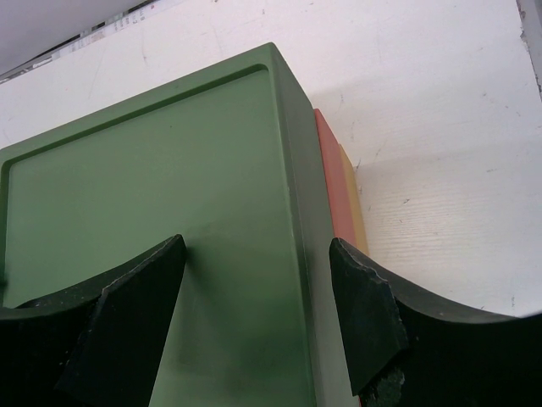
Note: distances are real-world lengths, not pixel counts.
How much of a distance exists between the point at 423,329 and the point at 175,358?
0.113 metres

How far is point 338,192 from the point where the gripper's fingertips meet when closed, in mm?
86

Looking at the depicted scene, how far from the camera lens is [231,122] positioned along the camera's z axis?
0.149 m

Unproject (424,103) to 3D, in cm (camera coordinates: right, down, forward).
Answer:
(15.4, -10.5, 33.0)

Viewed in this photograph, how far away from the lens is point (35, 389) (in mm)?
60

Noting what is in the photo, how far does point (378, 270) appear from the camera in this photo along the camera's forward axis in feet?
0.345

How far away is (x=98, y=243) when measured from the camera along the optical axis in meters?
0.170

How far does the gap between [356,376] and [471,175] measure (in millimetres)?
268

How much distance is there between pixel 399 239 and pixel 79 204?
271mm

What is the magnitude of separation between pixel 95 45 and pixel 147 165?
20.02 inches

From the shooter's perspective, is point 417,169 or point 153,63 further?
point 153,63

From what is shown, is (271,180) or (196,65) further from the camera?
(196,65)

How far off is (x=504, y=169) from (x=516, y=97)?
0.222 feet

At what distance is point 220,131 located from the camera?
0.150 metres

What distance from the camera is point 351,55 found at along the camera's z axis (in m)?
0.367

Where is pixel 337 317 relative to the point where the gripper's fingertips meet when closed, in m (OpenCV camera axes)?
(0.037, 0.034, 0.005)

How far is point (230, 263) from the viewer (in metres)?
0.137

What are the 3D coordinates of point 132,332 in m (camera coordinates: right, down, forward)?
(-0.040, 0.036, 0.095)

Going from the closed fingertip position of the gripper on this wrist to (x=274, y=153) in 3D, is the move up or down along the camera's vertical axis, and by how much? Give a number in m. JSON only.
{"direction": "up", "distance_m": 0.039}

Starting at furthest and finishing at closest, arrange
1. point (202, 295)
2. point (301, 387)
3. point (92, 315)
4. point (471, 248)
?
point (471, 248) → point (202, 295) → point (301, 387) → point (92, 315)

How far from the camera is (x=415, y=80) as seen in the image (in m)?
0.337

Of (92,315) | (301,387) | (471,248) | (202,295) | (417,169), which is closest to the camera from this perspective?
(92,315)

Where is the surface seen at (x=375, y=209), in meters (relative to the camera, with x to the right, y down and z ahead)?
(0.105, 0.001, 0.334)

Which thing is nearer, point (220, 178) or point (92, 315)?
point (92, 315)

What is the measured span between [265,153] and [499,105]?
0.924ft

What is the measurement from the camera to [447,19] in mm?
334

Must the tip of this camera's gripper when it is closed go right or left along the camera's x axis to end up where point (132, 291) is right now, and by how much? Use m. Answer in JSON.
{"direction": "left", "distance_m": 0.033}
